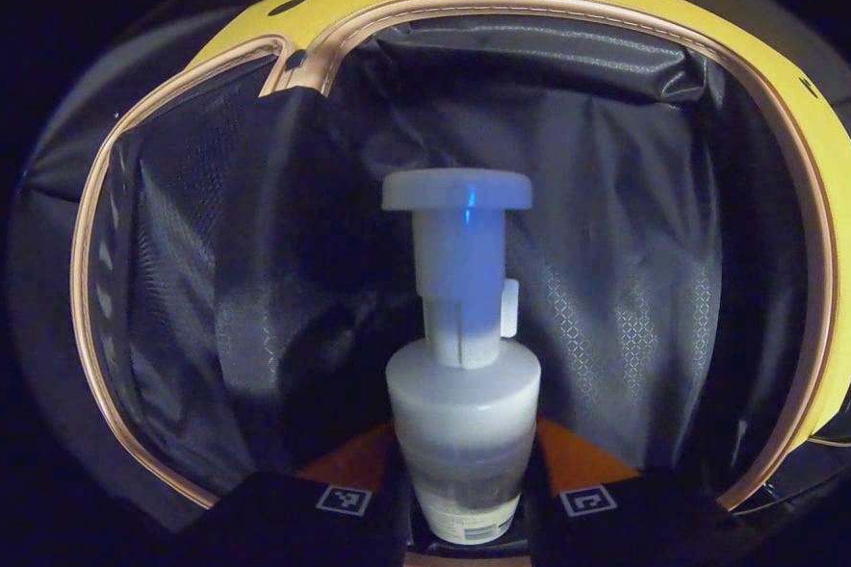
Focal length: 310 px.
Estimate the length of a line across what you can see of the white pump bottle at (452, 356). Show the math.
True span ≈ 4.3 cm
Endpoints: (391, 357), (535, 356)
Apparent span = √((535 - 391)² + (357 - 356)²) = 144 px
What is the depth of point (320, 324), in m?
0.104
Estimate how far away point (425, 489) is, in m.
0.083
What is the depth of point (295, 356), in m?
0.093
